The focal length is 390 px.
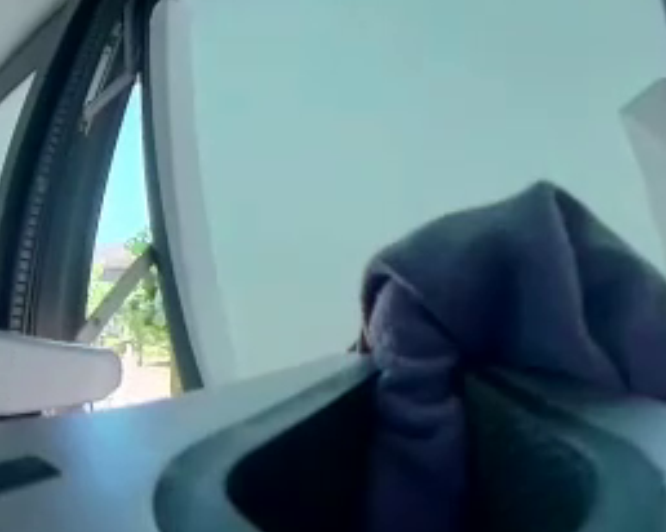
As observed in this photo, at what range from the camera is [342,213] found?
1.710ft

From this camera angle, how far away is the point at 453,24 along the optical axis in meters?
0.39

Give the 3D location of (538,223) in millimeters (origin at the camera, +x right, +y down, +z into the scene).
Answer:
(50, -9, 87)

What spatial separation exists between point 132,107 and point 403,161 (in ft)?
1.63

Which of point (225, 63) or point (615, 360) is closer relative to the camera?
point (615, 360)

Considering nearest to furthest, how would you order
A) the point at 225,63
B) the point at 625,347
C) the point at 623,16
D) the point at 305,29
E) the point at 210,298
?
the point at 625,347
the point at 623,16
the point at 305,29
the point at 225,63
the point at 210,298

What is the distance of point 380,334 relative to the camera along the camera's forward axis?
103mm

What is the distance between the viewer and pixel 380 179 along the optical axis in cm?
48.3

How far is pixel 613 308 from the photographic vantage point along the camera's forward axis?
8.3 cm

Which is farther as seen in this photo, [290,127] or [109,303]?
[109,303]

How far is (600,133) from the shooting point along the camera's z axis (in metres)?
0.33

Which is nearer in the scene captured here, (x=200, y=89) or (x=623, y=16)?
(x=623, y=16)

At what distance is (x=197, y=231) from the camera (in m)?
0.67

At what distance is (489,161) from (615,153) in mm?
144

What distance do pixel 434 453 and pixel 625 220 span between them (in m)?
0.38

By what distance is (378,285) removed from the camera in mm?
104

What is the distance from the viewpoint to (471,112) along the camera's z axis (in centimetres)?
40.6

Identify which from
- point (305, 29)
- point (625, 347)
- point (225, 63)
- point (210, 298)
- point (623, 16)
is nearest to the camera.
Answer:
point (625, 347)

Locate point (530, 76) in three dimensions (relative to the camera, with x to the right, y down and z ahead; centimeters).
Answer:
(21.7, -20.7, 36.0)

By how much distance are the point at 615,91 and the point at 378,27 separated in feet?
1.02

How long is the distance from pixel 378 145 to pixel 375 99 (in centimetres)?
6.1

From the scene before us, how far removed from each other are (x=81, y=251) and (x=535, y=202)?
0.67 metres

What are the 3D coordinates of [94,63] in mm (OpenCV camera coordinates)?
(-401, -296, 549)
